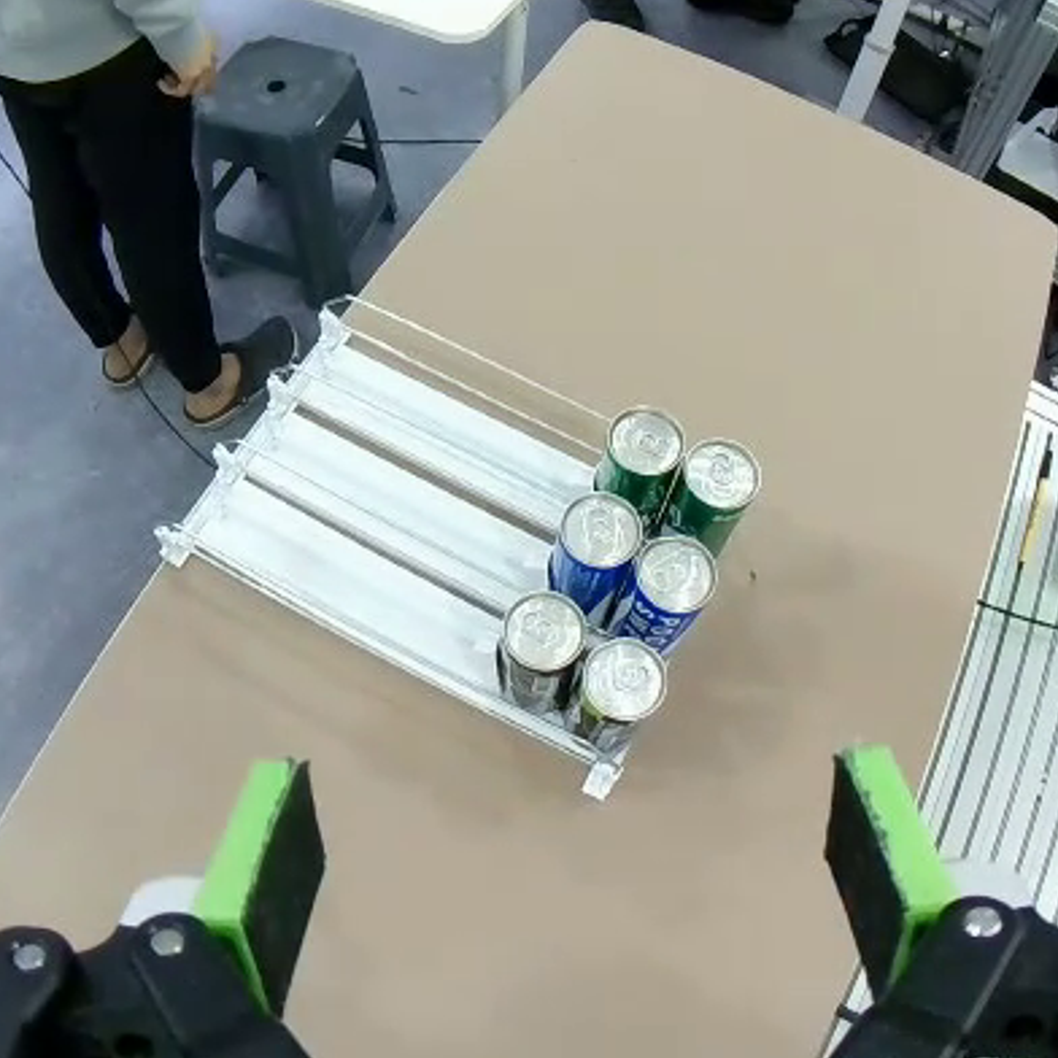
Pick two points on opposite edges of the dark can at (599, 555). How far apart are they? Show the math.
Real size: about 4.7 cm
Endpoints: (558, 540), (629, 566)
Apparent size = sqrt((629 - 558)^2 + (566 - 540)^2) = 76 px
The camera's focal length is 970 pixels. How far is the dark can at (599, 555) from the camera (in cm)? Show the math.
Distance from the camera = focal length * real size / apparent size = 970 * 4.7 / 76 = 60.0 cm
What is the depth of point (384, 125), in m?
2.191
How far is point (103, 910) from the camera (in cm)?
57.8
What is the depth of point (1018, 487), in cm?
98.7
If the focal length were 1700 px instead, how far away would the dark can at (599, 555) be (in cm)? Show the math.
Distance from the camera = focal length * real size / apparent size = 1700 * 4.7 / 76 = 105.1 cm
